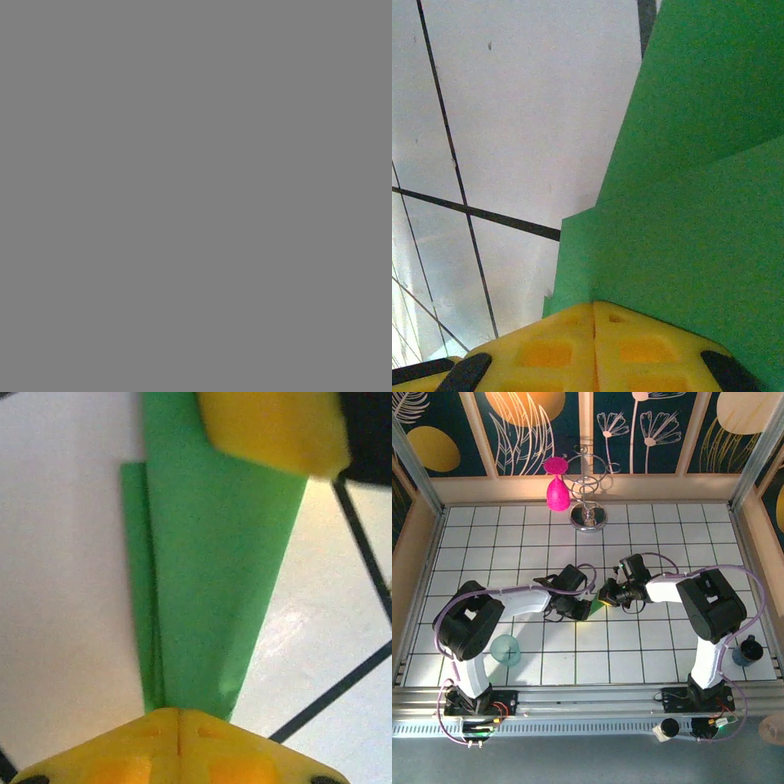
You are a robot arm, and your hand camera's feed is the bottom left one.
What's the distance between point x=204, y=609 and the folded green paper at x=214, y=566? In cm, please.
1.0

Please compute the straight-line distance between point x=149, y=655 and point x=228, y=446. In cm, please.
4.7

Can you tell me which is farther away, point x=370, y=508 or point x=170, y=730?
point x=370, y=508

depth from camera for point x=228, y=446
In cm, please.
8.4

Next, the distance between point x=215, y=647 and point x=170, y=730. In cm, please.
2.4

